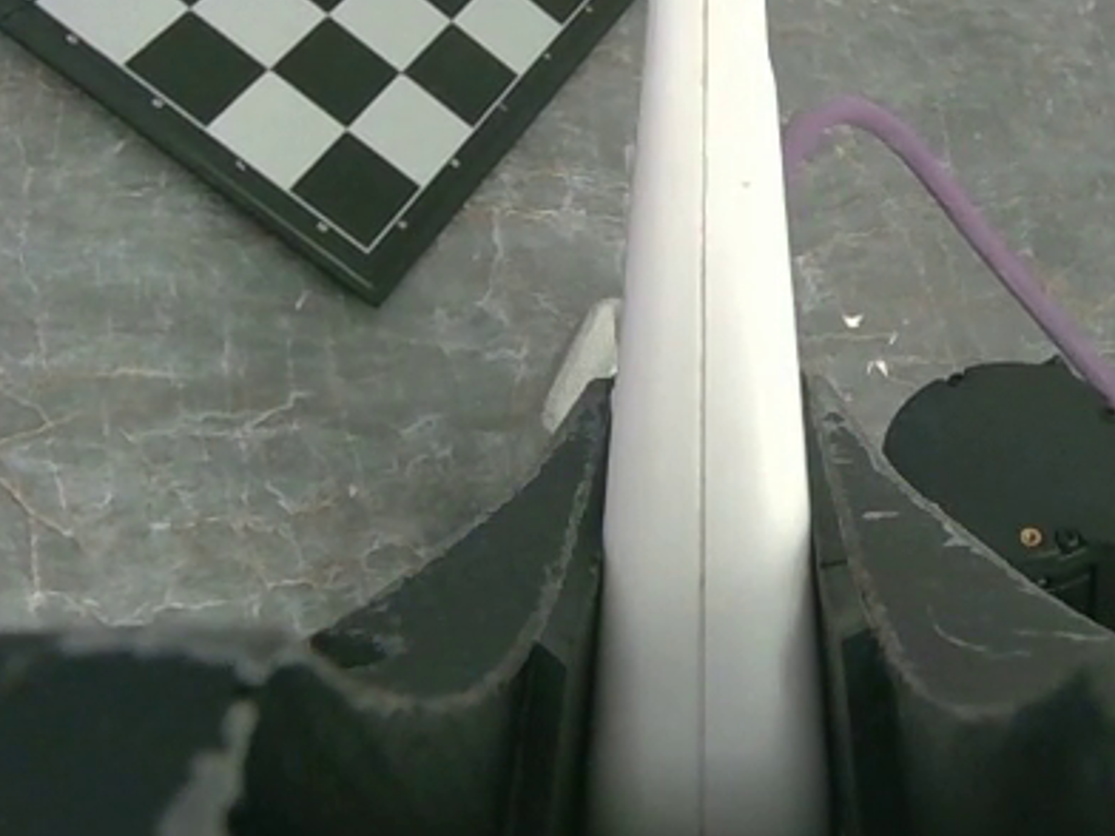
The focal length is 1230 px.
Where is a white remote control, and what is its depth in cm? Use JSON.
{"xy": [709, 140], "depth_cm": 13.7}
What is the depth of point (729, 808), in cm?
8.3
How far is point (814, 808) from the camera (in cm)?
8.5
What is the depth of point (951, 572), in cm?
9.0
